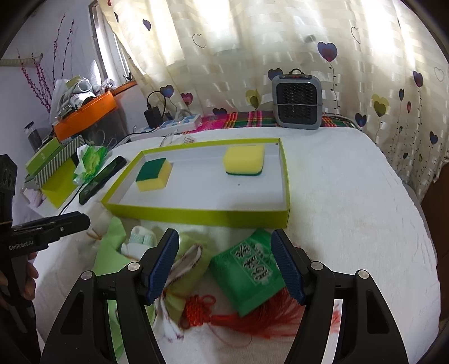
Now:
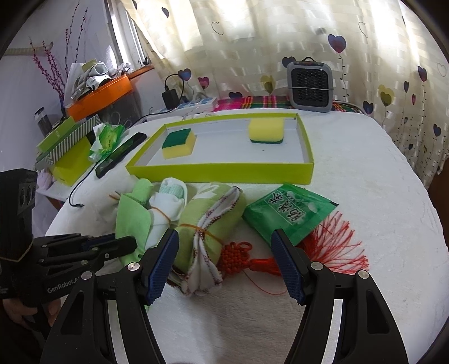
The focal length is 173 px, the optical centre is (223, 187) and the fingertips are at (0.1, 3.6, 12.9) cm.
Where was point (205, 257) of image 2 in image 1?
[166, 315]
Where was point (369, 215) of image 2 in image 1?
[353, 262]
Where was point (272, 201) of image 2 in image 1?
[239, 254]
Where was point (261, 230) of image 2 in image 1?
[224, 287]
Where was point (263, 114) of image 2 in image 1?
[241, 140]
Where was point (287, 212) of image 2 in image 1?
[252, 268]
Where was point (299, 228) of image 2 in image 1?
[262, 289]
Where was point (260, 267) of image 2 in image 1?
[222, 323]
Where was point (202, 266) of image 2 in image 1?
[164, 322]
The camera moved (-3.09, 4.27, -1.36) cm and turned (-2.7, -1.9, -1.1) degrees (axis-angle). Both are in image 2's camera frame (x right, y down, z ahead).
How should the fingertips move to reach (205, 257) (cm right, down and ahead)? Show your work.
Match in image 1: (166, 315)
Lens distortion: too large to triangulate
Depth ~ 12.4 cm
Right of the camera ~ -1.4 cm
Down from the camera ~ 5.3 cm
Offset = (right, down, depth) - fingertips = (-1.4, 5.3, 12.4) - (0.1, 3.6, 12.9) = (-1.5, 1.7, -0.5) cm
If I closed now, would that point be between the fingertips? maybe
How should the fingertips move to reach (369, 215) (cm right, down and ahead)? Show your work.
Match in image 1: (353, 262)
Lens distortion: too large to triangulate
Depth ~ 14.3 cm
Right of the camera ~ 16.8 cm
Down from the camera ~ 3.1 cm
Offset = (right, down, depth) - fingertips = (16.8, 3.1, 14.3) - (0.1, 3.6, 12.9) = (16.7, -0.5, 1.4) cm
If I closed now, would that point be between the fingertips? no
